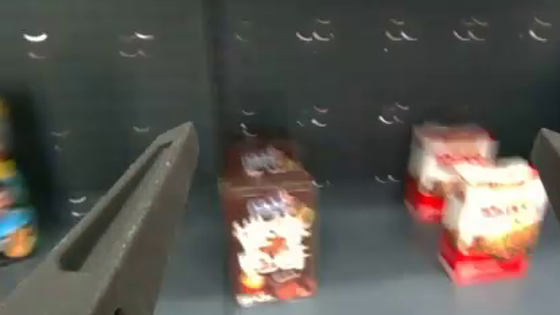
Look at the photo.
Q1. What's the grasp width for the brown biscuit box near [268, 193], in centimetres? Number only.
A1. 8.6

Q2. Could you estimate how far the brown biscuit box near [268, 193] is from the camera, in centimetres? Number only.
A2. 41.8

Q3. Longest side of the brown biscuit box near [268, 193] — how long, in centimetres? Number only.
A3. 17.9

